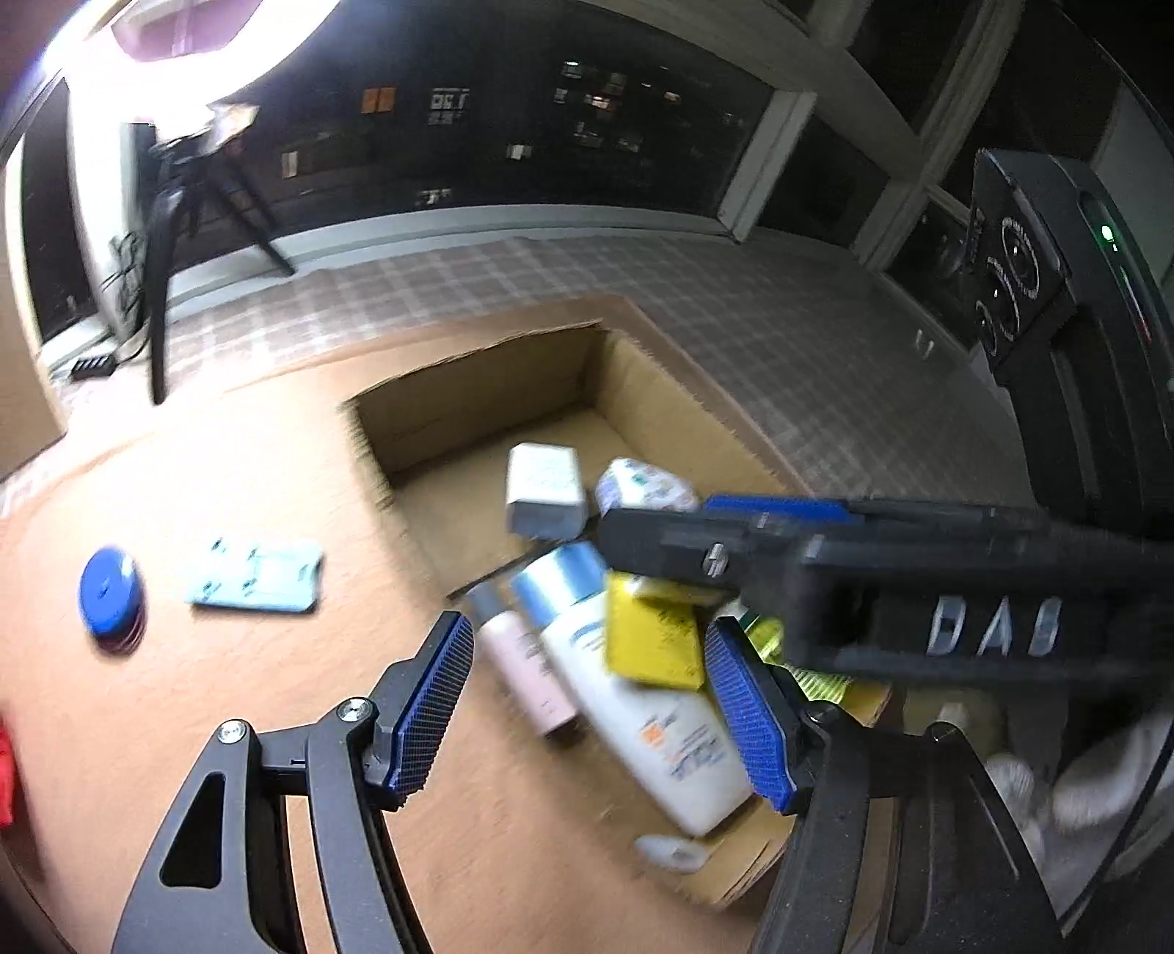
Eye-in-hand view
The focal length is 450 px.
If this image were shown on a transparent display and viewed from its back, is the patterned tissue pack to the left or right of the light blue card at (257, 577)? Left
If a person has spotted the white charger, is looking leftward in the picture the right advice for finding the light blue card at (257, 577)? Yes
